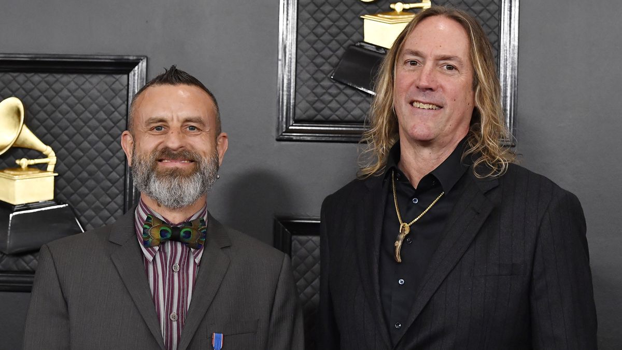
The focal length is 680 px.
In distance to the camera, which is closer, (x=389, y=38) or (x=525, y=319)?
(x=525, y=319)

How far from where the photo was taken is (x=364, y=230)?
5.82 ft

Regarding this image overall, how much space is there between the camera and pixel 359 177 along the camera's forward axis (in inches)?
77.3

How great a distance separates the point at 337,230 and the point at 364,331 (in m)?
0.32

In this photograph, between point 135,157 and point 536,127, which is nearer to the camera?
point 135,157

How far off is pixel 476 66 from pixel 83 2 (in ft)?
4.51

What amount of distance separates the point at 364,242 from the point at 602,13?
46.3 inches

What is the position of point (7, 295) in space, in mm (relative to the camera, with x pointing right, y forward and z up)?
(-1041, 2334, -414)

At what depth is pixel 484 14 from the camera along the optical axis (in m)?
2.25

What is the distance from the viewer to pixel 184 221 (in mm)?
1722

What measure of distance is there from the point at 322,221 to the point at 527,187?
1.96ft

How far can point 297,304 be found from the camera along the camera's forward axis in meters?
1.83

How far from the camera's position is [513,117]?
7.28 feet

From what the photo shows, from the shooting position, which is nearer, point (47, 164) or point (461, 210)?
point (461, 210)

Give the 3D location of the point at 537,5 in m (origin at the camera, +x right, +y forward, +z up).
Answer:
(0.74, 2.24, 0.56)

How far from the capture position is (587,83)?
7.30 feet

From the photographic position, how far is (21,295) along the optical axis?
234cm

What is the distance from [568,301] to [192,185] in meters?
0.92

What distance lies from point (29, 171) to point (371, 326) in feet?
4.42

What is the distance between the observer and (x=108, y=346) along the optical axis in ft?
5.17

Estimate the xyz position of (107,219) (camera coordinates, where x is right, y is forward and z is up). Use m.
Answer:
(-0.70, 2.35, -0.15)
